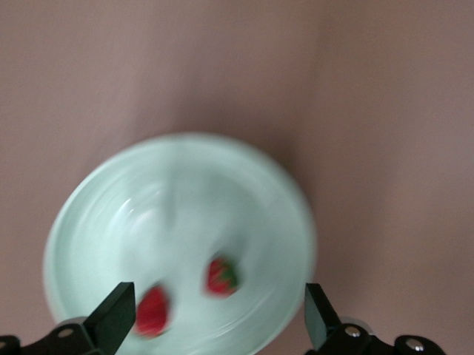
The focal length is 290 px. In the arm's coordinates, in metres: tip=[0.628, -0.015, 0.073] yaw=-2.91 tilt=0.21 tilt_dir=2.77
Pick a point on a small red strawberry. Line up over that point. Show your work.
Small red strawberry: at (152, 310)
Going straight down, the gripper lands at: (210, 238)
Error right in the picture ≈ -0.049 m
Error up in the picture ≈ -0.050 m
Picture right, in the arm's axes = (cos(yaw), sin(yaw)) = (cos(-2.91), sin(-2.91)) = (-0.973, -0.230)
Picture up, in the arm's axes = (-sin(yaw), cos(yaw)) = (0.230, -0.973)
Move = error right * picture right + error up * picture up = -0.049 * (-0.973, -0.230) + (-0.050) * (0.230, -0.973) = (0.036, 0.060) m
New position = tip + move = (0.628, -0.015) + (0.036, 0.060) = (0.664, 0.045) m
Length of the move = sqrt(0.036^2 + 0.060^2) = 0.070 m
Lined up before the move (within 0.02 m)? 0.070 >= 0.02, so no
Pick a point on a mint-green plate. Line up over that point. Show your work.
Mint-green plate: at (178, 200)
Going straight down, the gripper lands at: (210, 238)
Error right in the picture ≈ -0.024 m
Error up in the picture ≈ 0.034 m
Picture right, in the arm's axes = (cos(yaw), sin(yaw)) = (cos(-2.91), sin(-2.91)) = (-0.973, -0.230)
Picture up, in the arm's axes = (-sin(yaw), cos(yaw)) = (0.230, -0.973)
Move = error right * picture right + error up * picture up = -0.024 * (-0.973, -0.230) + 0.034 * (0.230, -0.973) = (0.031, -0.028) m
New position = tip + move = (0.628, -0.015) + (0.031, -0.028) = (0.659, -0.043) m
Length of the move = sqrt(0.031^2 + (-0.028)^2) = 0.042 m
Lined up before the move (within 0.02 m)? 0.042 >= 0.02, so no
